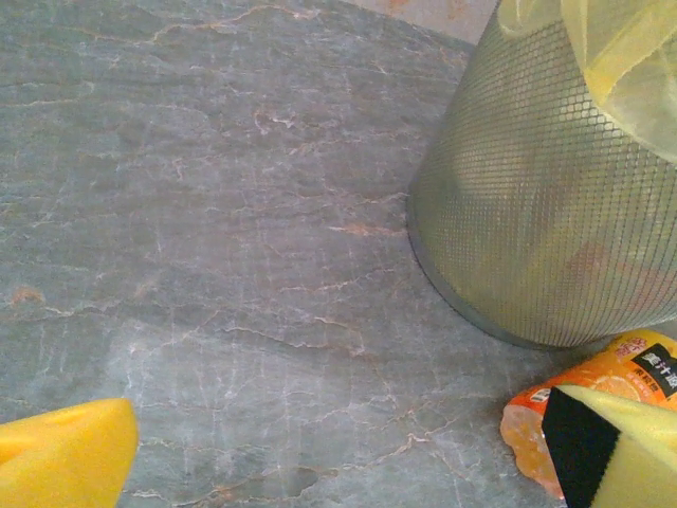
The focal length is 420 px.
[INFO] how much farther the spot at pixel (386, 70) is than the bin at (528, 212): 22.4 centimetres
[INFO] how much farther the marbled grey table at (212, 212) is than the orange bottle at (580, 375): 5.7 centimetres
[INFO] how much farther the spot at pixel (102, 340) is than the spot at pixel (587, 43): 12.2 centimetres
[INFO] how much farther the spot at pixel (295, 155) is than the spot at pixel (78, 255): 8.0 centimetres
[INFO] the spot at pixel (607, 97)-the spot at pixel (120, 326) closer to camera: the spot at pixel (607, 97)
